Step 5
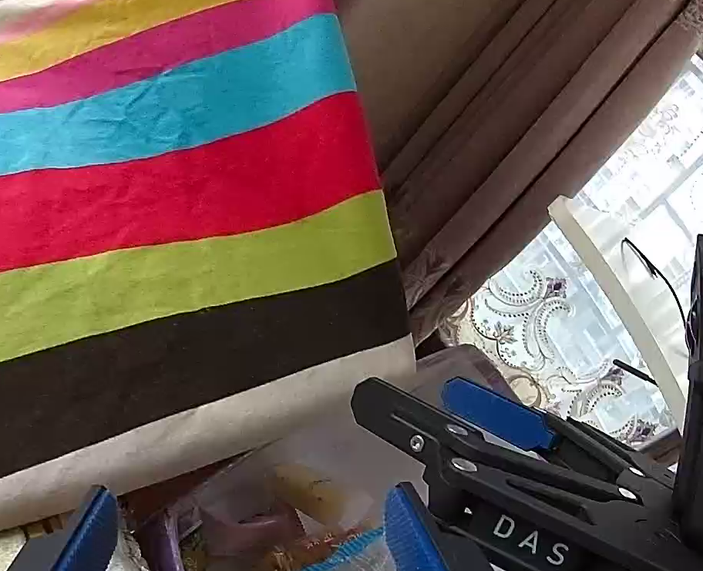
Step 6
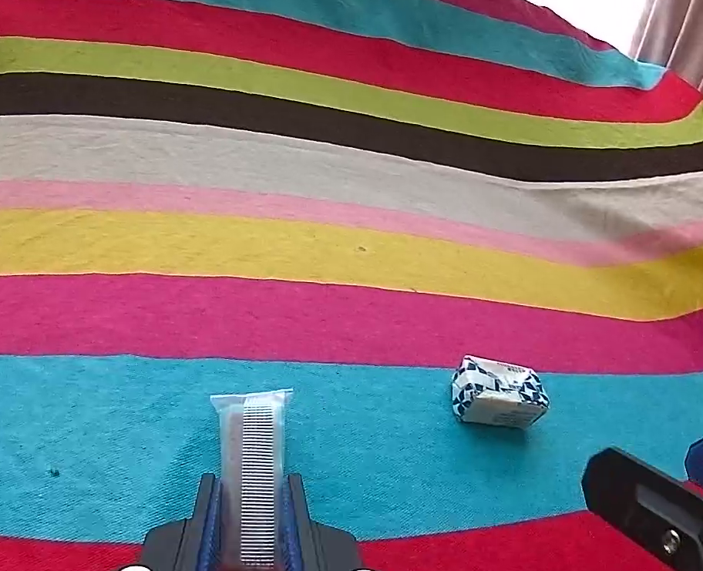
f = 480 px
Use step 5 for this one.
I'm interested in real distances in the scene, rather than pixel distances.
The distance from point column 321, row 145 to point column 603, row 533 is 25.6 cm.
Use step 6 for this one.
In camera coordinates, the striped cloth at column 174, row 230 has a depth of 20.2 cm.
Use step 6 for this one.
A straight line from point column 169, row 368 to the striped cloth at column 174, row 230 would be 7.8 cm long.
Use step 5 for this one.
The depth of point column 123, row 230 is 21.7 cm.
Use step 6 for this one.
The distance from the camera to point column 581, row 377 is 21.1 cm.
